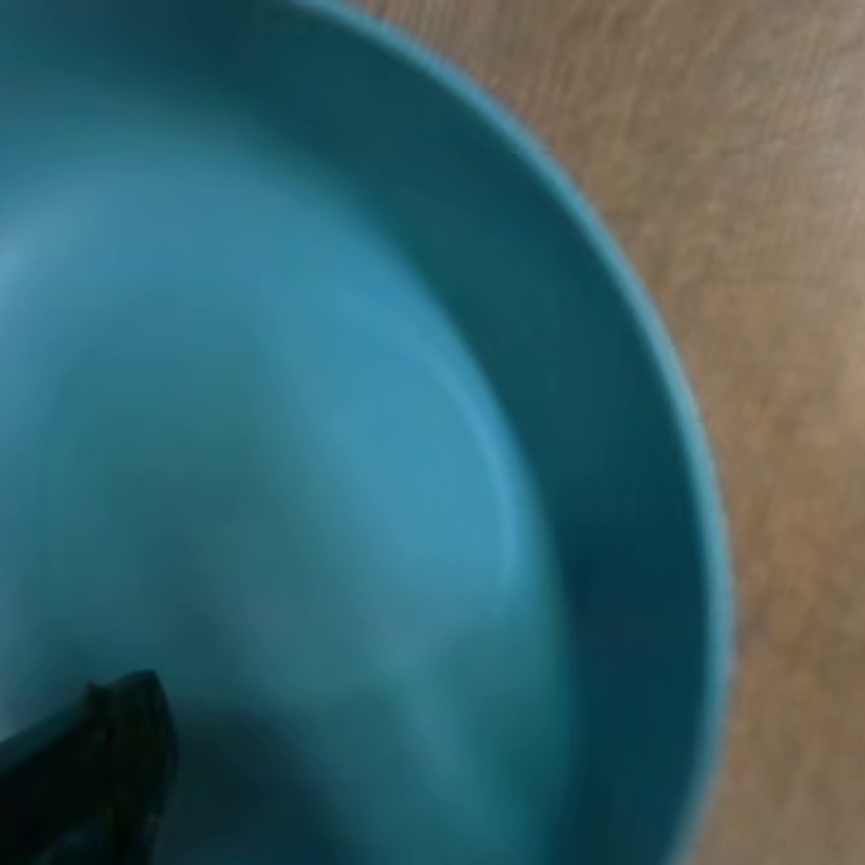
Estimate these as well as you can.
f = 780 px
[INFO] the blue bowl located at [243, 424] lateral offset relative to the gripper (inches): 2.7 left
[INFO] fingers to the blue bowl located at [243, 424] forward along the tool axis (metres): 0.085
